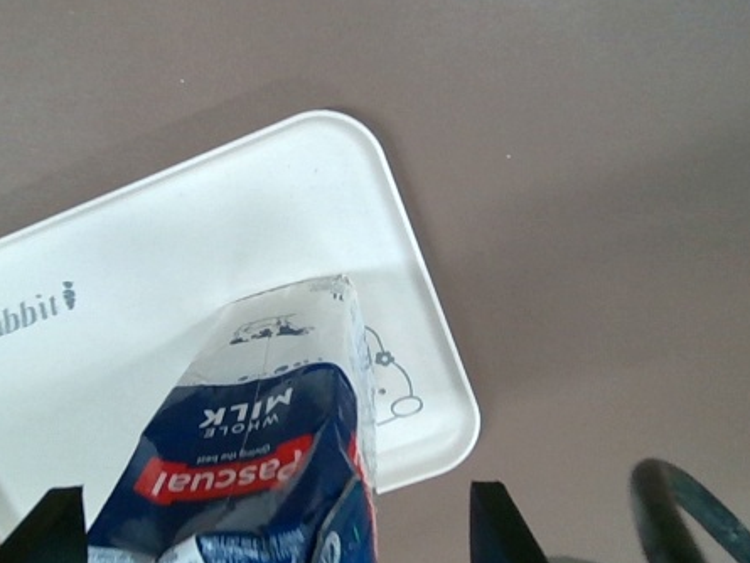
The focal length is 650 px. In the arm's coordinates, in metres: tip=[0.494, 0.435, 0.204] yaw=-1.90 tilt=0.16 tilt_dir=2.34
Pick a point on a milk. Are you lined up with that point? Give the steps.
Milk: pixel (258, 491)
Where the gripper would land: (309, 343)
Offset right in the image ~ -0.008 m
Offset up in the image ~ -0.011 m
Image right, in the arm's axes = (cos(yaw), sin(yaw)) = (cos(-1.90), sin(-1.90)) = (-0.323, -0.946)
Image up, in the arm's axes = (-sin(yaw), cos(yaw)) = (0.946, -0.323)
Move = offset right * image right + offset up * image up = -0.008 * (-0.323, -0.946) + (-0.011) * (0.946, -0.323) = (-0.008, 0.011) m
Goal = tip + move = (0.494, 0.435) + (-0.008, 0.011) = (0.486, 0.446) m
Length of the move = sqrt((-0.008)**2 + 0.011**2) = 0.014 m
Lined up (within 0.02 m)? 0.014 < 0.02, so yes
